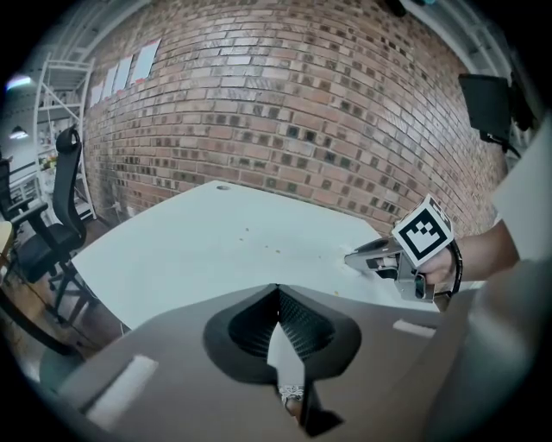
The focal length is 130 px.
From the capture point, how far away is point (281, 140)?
1.658ft

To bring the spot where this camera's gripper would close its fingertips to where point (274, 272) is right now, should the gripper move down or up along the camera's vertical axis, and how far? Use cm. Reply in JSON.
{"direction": "down", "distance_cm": 3.2}

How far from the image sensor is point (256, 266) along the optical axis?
0.684 ft

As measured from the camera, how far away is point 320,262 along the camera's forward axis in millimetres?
253

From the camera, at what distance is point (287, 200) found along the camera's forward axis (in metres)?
0.56

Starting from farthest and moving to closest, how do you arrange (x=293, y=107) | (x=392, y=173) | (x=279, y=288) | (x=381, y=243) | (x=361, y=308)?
(x=392, y=173)
(x=293, y=107)
(x=381, y=243)
(x=279, y=288)
(x=361, y=308)

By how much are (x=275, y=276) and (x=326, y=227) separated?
0.28 meters

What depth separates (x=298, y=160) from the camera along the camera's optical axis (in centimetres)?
53.7

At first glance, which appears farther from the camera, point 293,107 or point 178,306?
point 293,107

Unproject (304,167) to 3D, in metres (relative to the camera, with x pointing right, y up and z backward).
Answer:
(0.131, 0.237, -0.550)

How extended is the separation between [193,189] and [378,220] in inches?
36.11

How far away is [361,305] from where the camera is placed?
0.211ft

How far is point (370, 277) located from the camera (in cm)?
23.8

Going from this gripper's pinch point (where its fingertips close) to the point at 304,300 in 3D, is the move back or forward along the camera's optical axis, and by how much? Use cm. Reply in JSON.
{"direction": "back", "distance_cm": 3.2}

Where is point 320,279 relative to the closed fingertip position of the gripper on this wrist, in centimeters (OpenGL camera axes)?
(7.3, -5.1, -10.3)

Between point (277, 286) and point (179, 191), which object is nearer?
point (277, 286)

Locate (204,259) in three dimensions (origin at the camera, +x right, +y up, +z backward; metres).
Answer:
(-0.113, -0.063, -0.191)

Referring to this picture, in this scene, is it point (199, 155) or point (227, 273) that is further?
point (199, 155)

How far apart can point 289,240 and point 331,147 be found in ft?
1.54

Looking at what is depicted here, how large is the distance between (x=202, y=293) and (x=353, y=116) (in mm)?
750

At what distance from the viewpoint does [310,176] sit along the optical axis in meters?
0.56

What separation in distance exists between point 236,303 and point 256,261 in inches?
5.78

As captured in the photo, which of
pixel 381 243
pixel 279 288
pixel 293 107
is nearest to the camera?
pixel 279 288

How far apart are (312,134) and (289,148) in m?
0.12

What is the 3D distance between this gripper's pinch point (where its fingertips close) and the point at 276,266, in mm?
112

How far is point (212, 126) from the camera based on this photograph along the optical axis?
1.603 ft

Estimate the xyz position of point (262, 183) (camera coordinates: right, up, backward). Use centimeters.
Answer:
(-5.7, 17.7, -59.7)
